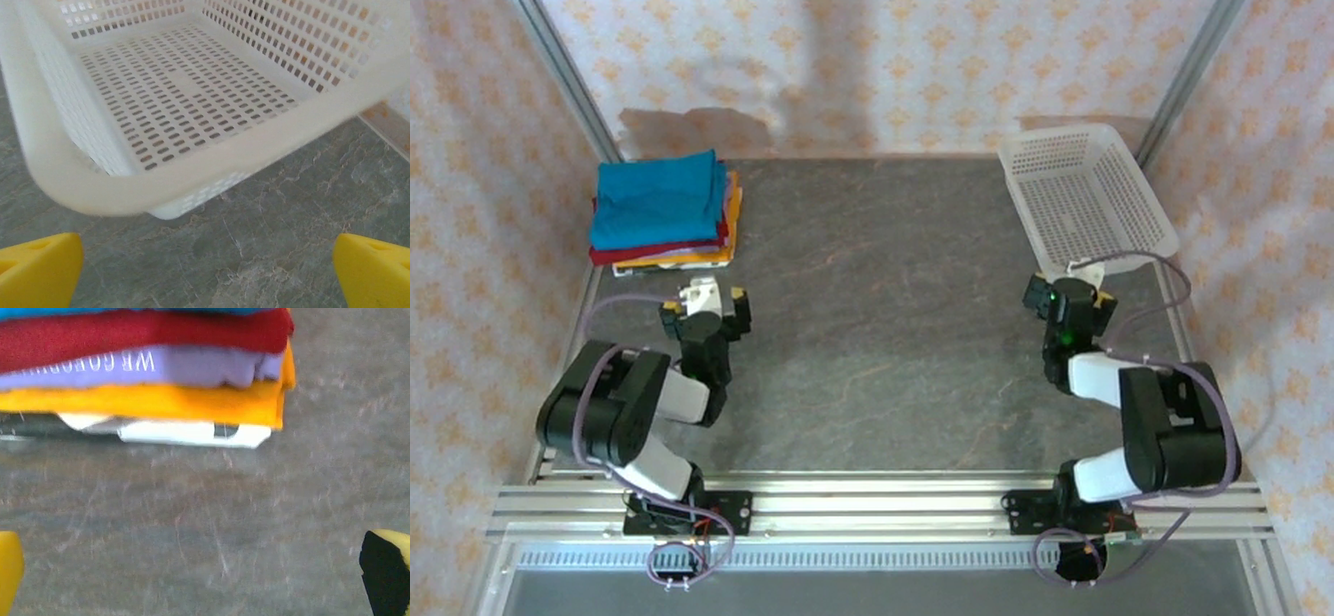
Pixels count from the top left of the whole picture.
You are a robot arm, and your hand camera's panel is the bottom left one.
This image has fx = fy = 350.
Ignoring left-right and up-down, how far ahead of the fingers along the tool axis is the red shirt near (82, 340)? 11 cm
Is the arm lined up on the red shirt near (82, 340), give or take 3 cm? no
